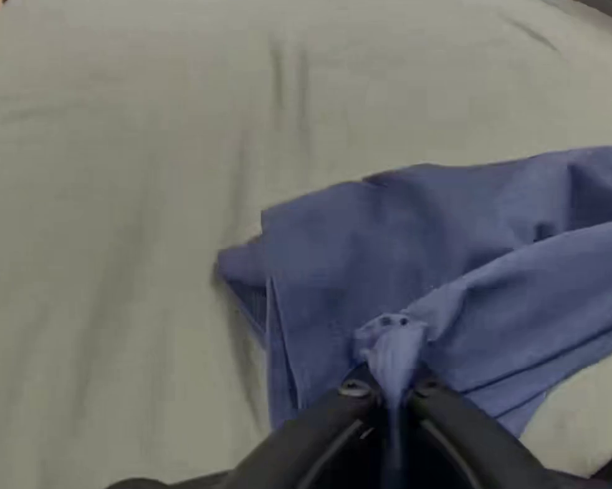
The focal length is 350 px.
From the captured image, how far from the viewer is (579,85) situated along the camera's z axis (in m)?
0.313

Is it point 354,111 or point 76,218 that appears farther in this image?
point 354,111

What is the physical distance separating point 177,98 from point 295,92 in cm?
8.9

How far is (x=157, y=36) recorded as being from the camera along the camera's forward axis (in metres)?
0.327

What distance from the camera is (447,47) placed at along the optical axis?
33.1 cm

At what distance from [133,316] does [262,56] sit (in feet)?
0.805

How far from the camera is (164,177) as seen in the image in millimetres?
189

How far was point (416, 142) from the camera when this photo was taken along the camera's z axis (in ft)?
0.697

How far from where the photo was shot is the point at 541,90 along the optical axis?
0.286 metres

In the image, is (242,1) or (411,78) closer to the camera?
(411,78)

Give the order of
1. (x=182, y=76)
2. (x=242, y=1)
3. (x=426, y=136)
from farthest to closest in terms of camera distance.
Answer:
1. (x=242, y=1)
2. (x=182, y=76)
3. (x=426, y=136)

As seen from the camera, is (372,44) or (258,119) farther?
(372,44)

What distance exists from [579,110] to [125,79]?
17.36 inches

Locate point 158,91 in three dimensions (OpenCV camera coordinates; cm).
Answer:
(-12.0, -11.4, 24.9)

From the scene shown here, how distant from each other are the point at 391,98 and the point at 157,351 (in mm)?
226

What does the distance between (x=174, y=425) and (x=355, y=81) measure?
0.257 m

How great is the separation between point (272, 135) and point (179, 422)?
165 millimetres

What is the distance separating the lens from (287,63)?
27.6 cm

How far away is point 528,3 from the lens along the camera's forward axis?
62.1 centimetres

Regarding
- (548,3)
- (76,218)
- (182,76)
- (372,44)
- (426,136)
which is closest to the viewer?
(76,218)

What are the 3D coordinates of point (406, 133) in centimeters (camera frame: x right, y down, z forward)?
(6.5, -7.3, 21.8)

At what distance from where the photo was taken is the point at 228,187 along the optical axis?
0.184 m

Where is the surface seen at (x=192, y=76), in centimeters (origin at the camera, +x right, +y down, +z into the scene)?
(-9.9, -13.2, 26.2)
